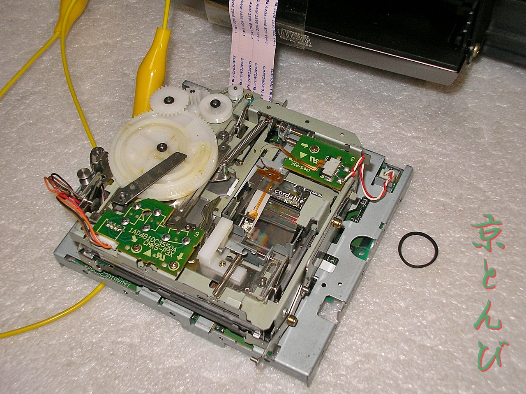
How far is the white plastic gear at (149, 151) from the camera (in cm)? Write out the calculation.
Opposite edges: (108, 156), (218, 156)
Actual size ≈ 4.8 cm
Size in pixels = 218 − 108 = 110 px
Focal length ≈ 770 px
Distance from the camera = focal length × actual size / size in pixels = 770 × 4.8 / 110 = 33.6 cm
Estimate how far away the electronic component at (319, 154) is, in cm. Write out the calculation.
Opposite edges: (291, 149), (348, 174)
Actual size ≈ 2.7 cm
Size in pixels = √((348 − 291)² + (174 − 149)²) = 62 px
Distance from the camera = focal length × actual size / size in pixels = 770 × 2.7 / 62 = 33.5 cm
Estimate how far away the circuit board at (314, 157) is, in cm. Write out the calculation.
Opposite edges: (292, 149), (348, 173)
Actual size ≈ 2.7 cm
Size in pixels = √((348 − 292)² + (173 − 149)²) = 61 px
Distance from the camera = focal length × actual size / size in pixels = 770 × 2.7 / 61 = 34.1 cm
